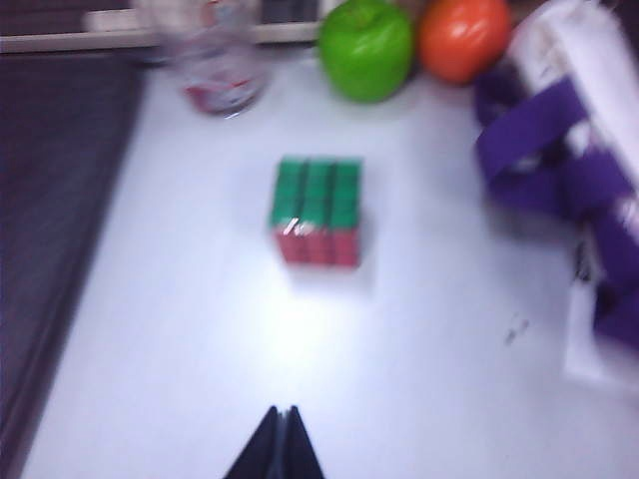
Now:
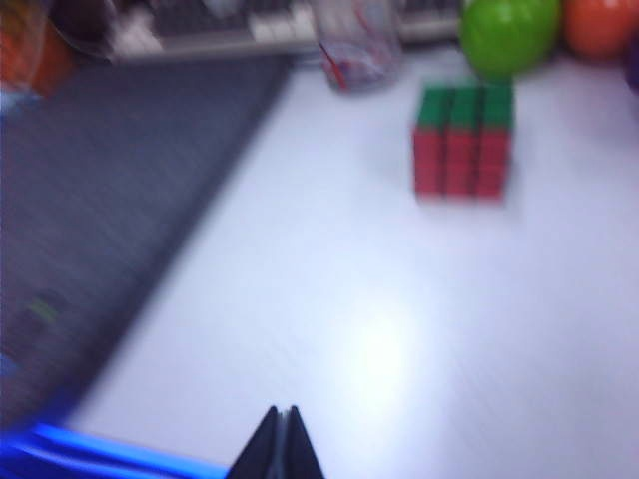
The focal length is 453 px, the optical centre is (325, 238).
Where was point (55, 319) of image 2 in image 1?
out of view
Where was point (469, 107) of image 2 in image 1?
[320, 196]
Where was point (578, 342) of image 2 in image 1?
[410, 419]
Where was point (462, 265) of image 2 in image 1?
[323, 344]
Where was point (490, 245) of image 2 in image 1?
[347, 319]
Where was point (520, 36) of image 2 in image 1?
[374, 71]
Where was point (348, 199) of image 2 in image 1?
[218, 266]
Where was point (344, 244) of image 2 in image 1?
[217, 326]
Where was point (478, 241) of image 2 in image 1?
[337, 315]
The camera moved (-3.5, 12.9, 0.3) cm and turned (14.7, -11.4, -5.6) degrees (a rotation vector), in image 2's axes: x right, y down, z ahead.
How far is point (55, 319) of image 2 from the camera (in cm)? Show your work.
Same point in image 1: out of view, so can't triangulate
Depth by eye ≈ 25.4 cm
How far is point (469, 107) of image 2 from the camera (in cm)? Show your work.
Same point in image 1: (320, 196)
Lens distortion: small
With the camera's turn undone = (320, 196) rotated by (-14.7, 11.4, 5.6) degrees = (410, 318)
Shift in y = 318 − 107 = 211 px
Pixels from centre = 318 − 238 = 80 px
Depth = (focal length × move down − pixels from centre × move ahead) / shift = (453 × 12.9 − 80 × 0.3) / 211 = (5843.7 − 24) / 211 = 5819.7 / 211 = 27.6 cm
